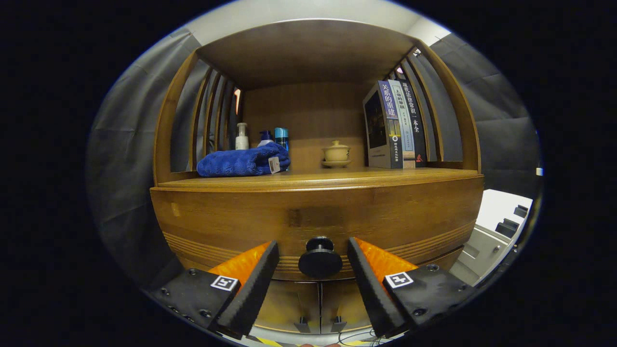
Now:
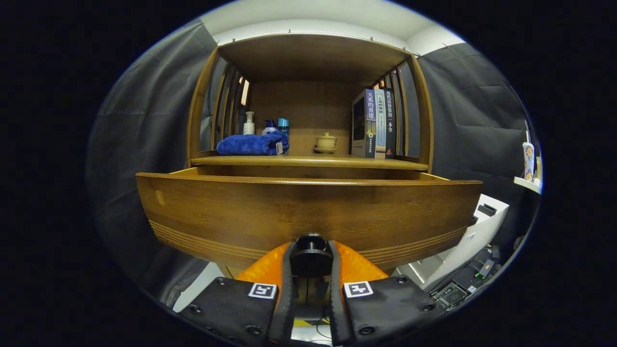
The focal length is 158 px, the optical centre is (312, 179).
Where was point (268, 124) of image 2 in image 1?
[263, 136]
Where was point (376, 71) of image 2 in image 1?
[383, 63]
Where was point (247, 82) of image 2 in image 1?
[237, 89]
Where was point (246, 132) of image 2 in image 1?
[238, 147]
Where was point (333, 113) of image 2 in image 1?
[341, 118]
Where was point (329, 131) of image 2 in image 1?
[339, 139]
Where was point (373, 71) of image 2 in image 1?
[381, 63]
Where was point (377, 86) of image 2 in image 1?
[389, 79]
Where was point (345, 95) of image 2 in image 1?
[353, 96]
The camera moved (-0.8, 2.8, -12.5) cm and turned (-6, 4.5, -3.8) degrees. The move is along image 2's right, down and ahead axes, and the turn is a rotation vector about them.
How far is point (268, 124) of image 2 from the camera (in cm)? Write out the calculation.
Match in image 1: (263, 136)
Lens distortion: too large to triangulate
Depth ≈ 57.1 cm
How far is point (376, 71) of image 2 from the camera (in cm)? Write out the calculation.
Match in image 1: (383, 63)
Lens distortion: too large to triangulate
Depth ≈ 42.1 cm
